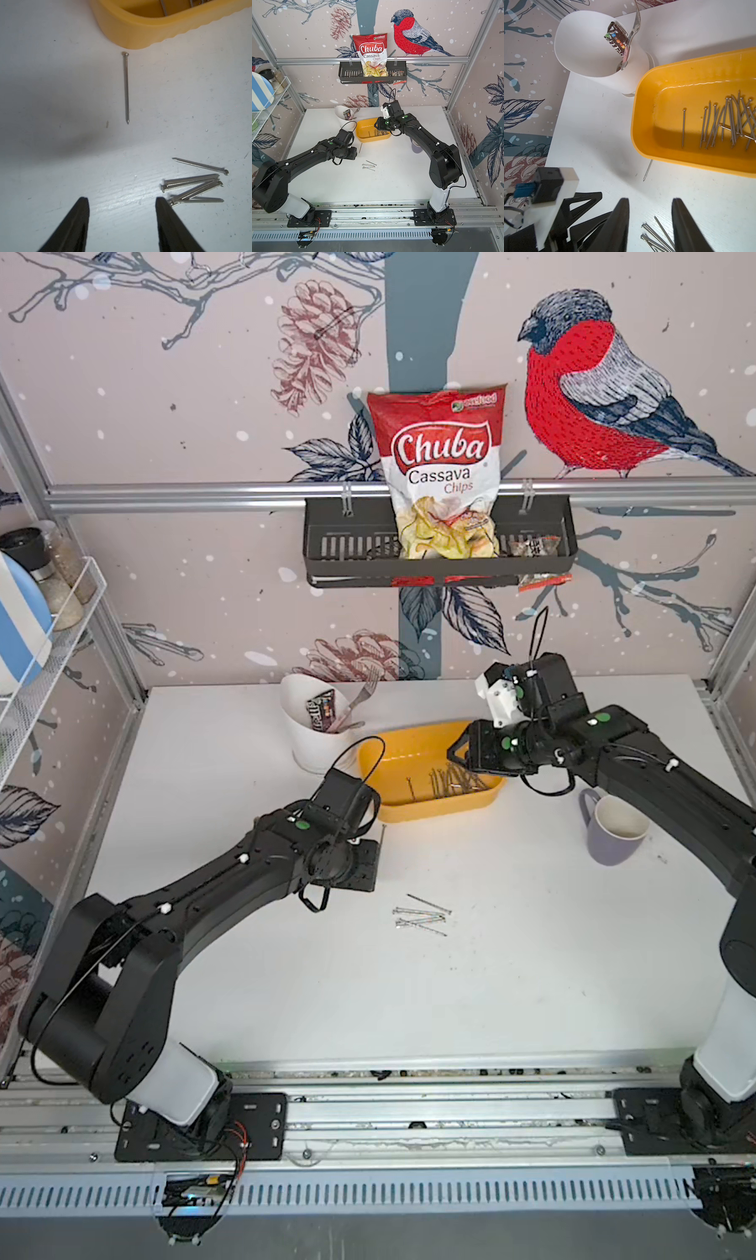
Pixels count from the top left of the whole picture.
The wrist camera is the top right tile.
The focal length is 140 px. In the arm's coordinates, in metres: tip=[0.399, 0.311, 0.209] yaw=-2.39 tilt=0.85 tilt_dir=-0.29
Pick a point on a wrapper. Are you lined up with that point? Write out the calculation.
Wrapper: pixel (618, 41)
Where the gripper would land if it went straight down: (703, 177)
Offset right in the picture ≈ -0.129 m
Offset up in the picture ≈ 0.251 m
Picture right, in the arm's axes = (cos(yaw), sin(yaw)) = (cos(-2.39), sin(-2.39)) = (-0.731, -0.683)
Picture up, in the arm's axes = (-sin(yaw), cos(yaw)) = (0.683, -0.731)
Move = offset right · picture right + offset up · picture up = -0.129 · (-0.731, -0.683) + 0.251 · (0.683, -0.731) = (0.266, -0.095) m
Goal = tip + move = (0.399, 0.311) + (0.266, -0.095) = (0.665, 0.216) m
Distance to move = √(0.266² + (-0.095)²) = 0.282 m
Lined up (within 0.02 m)? 0.282 ≥ 0.02, so no
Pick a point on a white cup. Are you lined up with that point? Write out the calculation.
White cup: pixel (589, 43)
Where the gripper would land if it went straight down: (703, 177)
Offset right in the picture ≈ -0.184 m
Offset up in the picture ≈ 0.248 m
Picture right, in the arm's axes = (cos(yaw), sin(yaw)) = (cos(-2.39), sin(-2.39)) = (-0.731, -0.683)
Picture up, in the arm's axes = (-sin(yaw), cos(yaw)) = (0.683, -0.731)
Move = offset right · picture right + offset up · picture up = -0.184 · (-0.731, -0.683) + 0.248 · (0.683, -0.731) = (0.304, -0.056) m
Goal = tip + move = (0.399, 0.311) + (0.304, -0.056) = (0.703, 0.255) m
Distance to move = √(0.304² + (-0.056)²) = 0.309 m
Lined up (within 0.02 m)? 0.309 ≥ 0.02, so no
